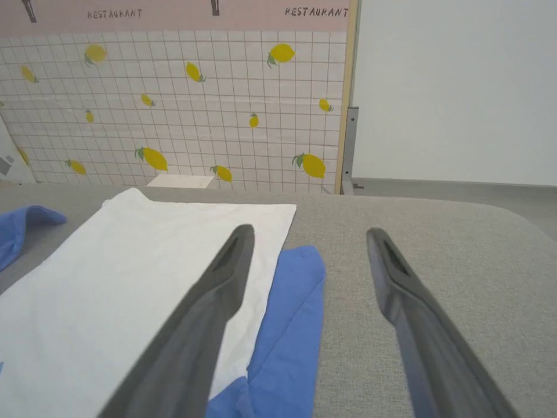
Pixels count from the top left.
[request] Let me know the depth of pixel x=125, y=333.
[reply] Roughly 290 millimetres.
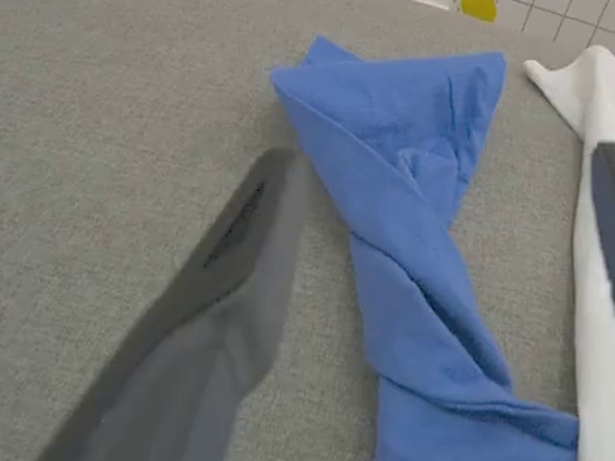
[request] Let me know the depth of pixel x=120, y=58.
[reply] Roughly 393 millimetres.
